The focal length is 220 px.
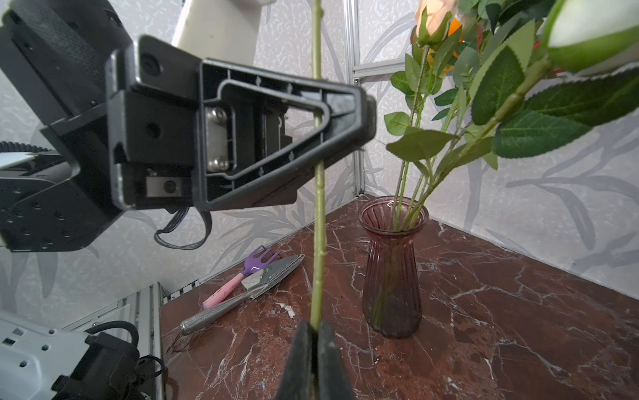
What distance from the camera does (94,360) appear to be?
27.9cm

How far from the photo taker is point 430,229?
616mm

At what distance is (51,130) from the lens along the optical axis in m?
0.134

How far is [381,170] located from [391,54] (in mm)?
334

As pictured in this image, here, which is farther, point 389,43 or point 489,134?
point 389,43

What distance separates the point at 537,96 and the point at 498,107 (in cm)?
1.9

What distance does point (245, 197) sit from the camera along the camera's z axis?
10.4cm

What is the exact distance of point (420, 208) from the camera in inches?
12.26

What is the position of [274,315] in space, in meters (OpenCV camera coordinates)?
(-0.075, 0.220, 0.465)

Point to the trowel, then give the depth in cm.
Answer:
(273, 272), 54.2 cm

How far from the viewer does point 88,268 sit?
1.708ft

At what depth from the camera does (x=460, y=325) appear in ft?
1.282

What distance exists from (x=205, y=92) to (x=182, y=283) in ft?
2.260

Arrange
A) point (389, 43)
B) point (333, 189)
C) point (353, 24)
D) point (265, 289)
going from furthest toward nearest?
point (333, 189) → point (353, 24) → point (389, 43) → point (265, 289)

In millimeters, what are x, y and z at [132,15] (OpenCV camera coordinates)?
(-347, -340, 438)

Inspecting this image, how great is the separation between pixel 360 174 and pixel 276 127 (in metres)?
0.787

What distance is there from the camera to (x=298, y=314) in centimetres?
46.0
